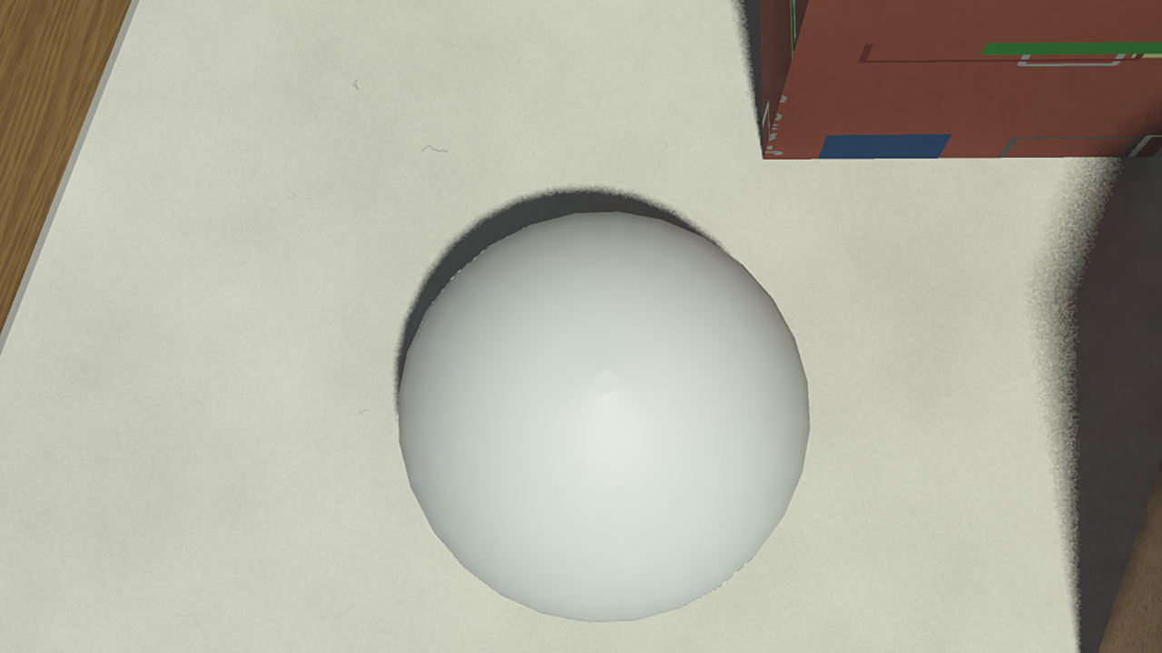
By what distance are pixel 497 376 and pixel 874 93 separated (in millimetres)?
82

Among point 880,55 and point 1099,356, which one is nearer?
point 880,55

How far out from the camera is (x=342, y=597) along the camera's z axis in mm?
405

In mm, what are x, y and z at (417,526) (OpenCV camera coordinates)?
(-29, 35, 407)

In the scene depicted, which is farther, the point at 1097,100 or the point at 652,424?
the point at 1097,100

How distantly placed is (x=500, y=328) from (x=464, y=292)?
0.043 feet

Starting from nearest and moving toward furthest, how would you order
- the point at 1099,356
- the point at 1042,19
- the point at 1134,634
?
the point at 1042,19, the point at 1134,634, the point at 1099,356

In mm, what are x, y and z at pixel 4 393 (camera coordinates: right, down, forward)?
(-102, 12, 412)

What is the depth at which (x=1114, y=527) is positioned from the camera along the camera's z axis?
40.7 centimetres

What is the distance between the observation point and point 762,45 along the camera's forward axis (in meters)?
0.420

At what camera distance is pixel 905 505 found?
0.408 meters

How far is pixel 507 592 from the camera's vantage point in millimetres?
366

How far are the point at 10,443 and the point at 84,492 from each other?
0.016 m

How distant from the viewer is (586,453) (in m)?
0.344

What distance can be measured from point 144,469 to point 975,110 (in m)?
0.157

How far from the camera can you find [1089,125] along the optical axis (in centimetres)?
39.8

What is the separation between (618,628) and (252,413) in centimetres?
7.5

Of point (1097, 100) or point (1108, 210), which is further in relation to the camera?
point (1108, 210)

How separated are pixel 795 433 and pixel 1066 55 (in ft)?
0.237

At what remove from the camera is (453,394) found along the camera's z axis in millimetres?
353

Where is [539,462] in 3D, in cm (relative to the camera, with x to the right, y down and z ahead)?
(-0.6, 2.0, 34.5)

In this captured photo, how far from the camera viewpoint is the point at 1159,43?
1.160 feet

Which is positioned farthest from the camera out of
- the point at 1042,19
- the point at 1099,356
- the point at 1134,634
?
the point at 1099,356
